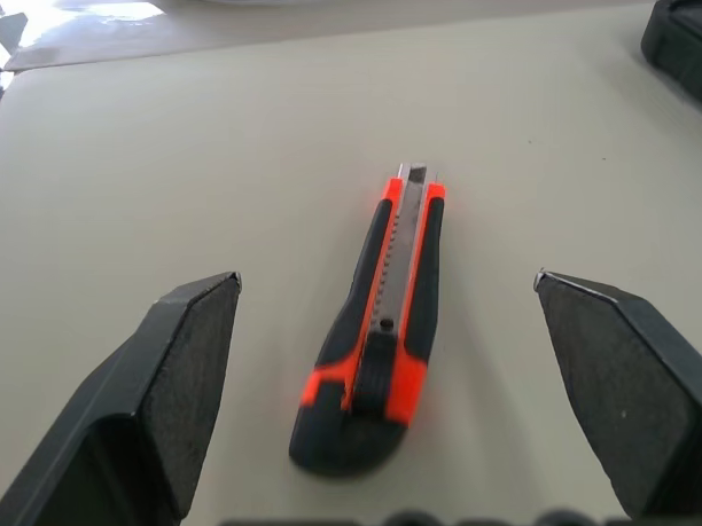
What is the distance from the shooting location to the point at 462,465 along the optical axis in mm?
120

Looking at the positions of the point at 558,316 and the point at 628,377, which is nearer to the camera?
the point at 628,377

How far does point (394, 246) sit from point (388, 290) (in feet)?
0.062

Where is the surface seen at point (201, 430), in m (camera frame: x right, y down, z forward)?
(-0.025, 0.028, 0.075)

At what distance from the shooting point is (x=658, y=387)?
6.4 centimetres

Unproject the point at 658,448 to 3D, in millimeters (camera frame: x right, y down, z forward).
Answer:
(44, 27, 64)

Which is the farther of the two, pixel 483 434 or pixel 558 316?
pixel 483 434

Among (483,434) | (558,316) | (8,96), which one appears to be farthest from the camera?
(8,96)

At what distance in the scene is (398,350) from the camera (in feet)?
0.441

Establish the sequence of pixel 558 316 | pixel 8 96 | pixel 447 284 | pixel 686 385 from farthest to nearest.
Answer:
pixel 8 96, pixel 447 284, pixel 558 316, pixel 686 385

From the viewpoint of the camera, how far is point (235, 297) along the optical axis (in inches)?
4.09

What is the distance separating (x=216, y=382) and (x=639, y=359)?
0.071 metres

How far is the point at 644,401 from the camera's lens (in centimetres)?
6.7

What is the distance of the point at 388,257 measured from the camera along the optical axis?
0.512ft

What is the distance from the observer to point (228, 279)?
0.326 ft

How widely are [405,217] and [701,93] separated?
18.0cm

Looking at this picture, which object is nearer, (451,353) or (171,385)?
(171,385)

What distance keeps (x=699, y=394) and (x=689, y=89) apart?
0.240m

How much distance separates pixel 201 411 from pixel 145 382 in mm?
17

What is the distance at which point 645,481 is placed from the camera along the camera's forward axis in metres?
0.066

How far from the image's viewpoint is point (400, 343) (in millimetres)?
136

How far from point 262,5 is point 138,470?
0.319 m

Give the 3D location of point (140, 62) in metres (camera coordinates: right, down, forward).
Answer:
(-0.124, -0.118, 0.264)
